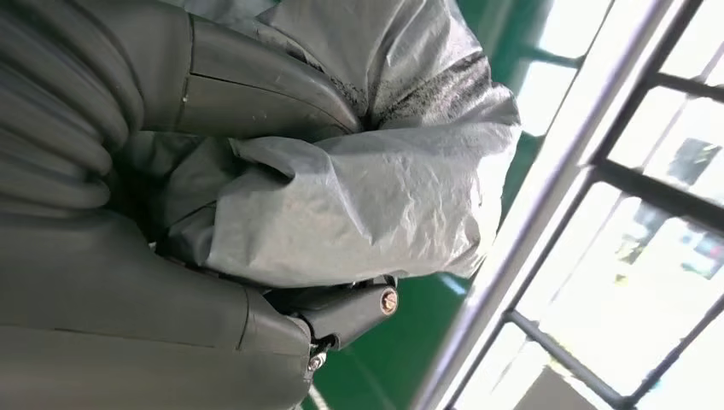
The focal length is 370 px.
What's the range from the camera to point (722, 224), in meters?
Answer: About 1.41 meters
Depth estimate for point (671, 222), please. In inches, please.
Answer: About 59 inches
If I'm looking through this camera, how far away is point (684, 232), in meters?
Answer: About 1.48 meters
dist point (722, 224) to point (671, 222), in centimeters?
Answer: About 15 centimeters
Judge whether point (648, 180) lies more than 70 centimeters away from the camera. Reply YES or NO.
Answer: YES
